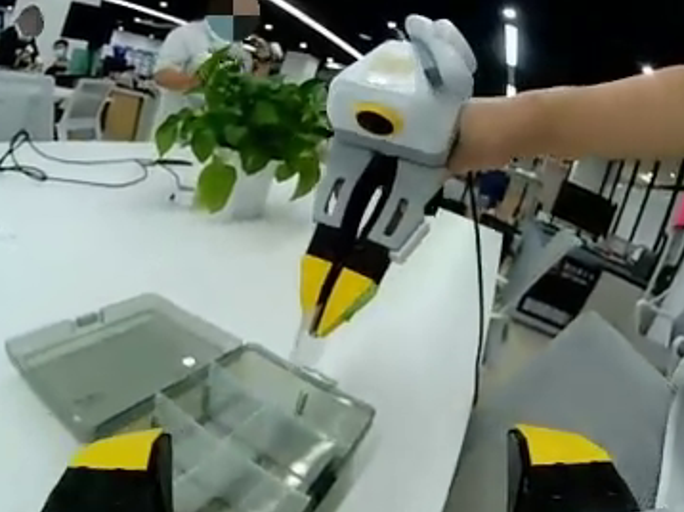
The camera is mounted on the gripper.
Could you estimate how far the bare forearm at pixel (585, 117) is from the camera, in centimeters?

Approximately 25.9cm

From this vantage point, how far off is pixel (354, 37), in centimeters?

Approximately 505.5cm

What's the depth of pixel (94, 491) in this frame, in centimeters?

Approximately 6.5cm

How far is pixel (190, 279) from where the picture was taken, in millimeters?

Approximately 472mm

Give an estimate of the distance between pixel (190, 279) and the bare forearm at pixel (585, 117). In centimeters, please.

Approximately 45.4cm

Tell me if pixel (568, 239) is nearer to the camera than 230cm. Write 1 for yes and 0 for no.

1

